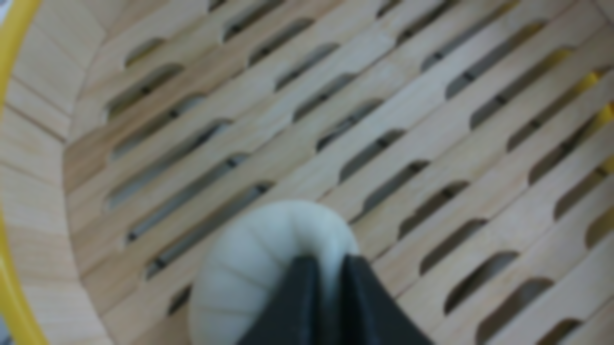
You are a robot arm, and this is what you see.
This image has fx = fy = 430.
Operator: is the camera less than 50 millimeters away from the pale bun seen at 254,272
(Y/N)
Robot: N
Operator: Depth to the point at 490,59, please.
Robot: 180 millimeters
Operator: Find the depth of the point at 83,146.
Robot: 184 millimeters
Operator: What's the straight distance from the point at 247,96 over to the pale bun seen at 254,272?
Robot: 88 millimeters
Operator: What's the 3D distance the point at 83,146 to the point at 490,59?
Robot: 174 millimeters
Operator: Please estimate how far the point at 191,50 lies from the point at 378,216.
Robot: 111 millimeters
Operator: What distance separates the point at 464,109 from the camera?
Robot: 170 millimeters
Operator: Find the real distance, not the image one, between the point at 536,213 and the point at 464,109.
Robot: 47 millimeters
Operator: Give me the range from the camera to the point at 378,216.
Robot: 156 millimeters
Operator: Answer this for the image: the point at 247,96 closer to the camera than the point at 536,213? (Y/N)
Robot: N
